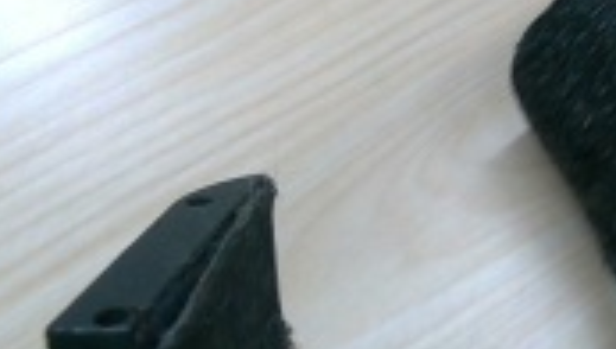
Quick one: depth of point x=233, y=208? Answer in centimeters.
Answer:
approximately 9.6 centimeters
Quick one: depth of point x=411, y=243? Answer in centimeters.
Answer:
approximately 19.7 centimeters
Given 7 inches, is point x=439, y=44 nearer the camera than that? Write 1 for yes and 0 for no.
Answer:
0
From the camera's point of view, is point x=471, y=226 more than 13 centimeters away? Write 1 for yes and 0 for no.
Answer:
1
